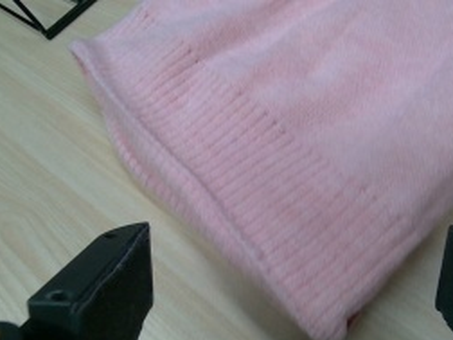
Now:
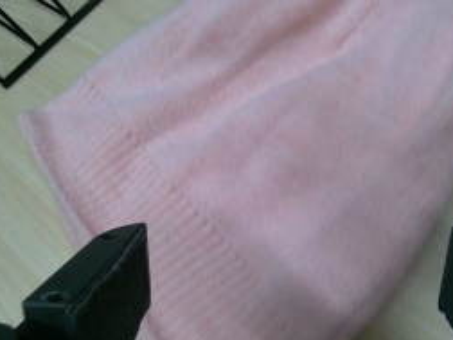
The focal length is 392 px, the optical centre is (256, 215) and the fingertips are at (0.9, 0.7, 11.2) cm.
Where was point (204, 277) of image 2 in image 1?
[277, 170]
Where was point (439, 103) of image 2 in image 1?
out of view
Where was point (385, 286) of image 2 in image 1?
out of view
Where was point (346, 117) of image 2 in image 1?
[419, 13]
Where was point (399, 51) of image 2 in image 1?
out of view
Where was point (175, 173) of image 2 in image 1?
[241, 78]
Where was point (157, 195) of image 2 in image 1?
[222, 99]
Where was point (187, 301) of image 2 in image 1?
[262, 191]
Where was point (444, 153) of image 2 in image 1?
out of view
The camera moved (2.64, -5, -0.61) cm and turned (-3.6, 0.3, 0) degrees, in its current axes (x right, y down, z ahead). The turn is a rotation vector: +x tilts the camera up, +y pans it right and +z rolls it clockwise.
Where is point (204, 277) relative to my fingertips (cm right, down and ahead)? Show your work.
Match in image 1: (277, 170)
Lens distortion: small
Without the rotation = (277, 170) rotated by (3.6, -0.3, 0) degrees = (275, 145)
Parallax in y = 145 - 277 = -132 px
Pixels from centre = 145 - 215 = -70 px
Depth = (focal length * move down - pixels from centre * move ahead) / parallax = (392 * (-5) - (-70) * (-0.61)) / (-132) = (-1960 - 42.7) / (-132) = -2002.7 / (-132) = 15.2 cm
Right of the camera = (x - centre x) * depth / focal length = (204 - 256) * 15.2 / 392 = -2.0 cm
Down from the camera = (y - centre y) * depth / focal length = (277 - 215) * 15.2 / 392 = 2.4 cm
Offset = (right, down, depth) - fingertips = (-2.0, 2.4, 15.2) - (0.9, 0.7, 11.2) = (-2.9, 1.7, 4.0) cm
Between the fingers? no
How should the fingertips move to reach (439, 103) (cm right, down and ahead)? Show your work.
Match in image 1: out of view, so can't triangulate
Depth by eye ≈ 14.8 cm
Right of the camera = (x - centre x) * depth / focal length = (439 - 256) * 14.8 / 392 = 6.9 cm
Down from the camera = (y - centre y) * depth / focal length = (103 - 215) * 14.8 / 392 = -4.2 cm
Offset = (right, down, depth) - fingertips = (6.9, -4.2, 14.8) - (0.9, 0.7, 11.2) = (6.0, -4.9, 3.6) cm
Between the fingers? no
